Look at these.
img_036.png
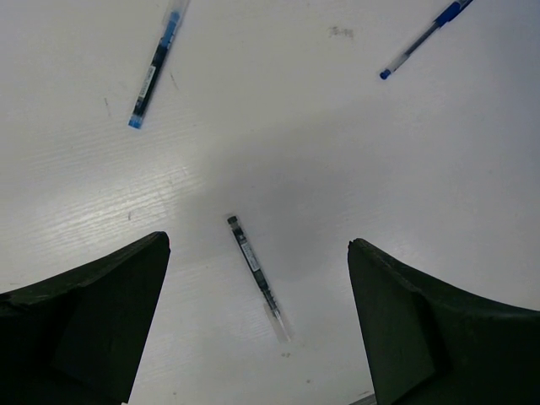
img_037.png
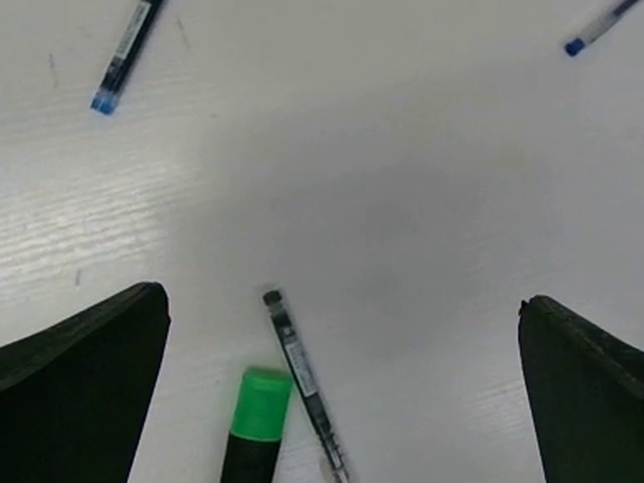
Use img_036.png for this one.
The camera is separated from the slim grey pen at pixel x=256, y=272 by thirty-three centimetres.
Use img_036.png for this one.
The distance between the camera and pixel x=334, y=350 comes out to thirty-six centimetres.
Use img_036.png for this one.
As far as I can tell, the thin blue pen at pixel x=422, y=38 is thirty-five centimetres from the camera.
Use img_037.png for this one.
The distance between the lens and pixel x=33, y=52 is thirty-two centimetres.
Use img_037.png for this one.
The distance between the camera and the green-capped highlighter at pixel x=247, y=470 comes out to thirty-four centimetres.
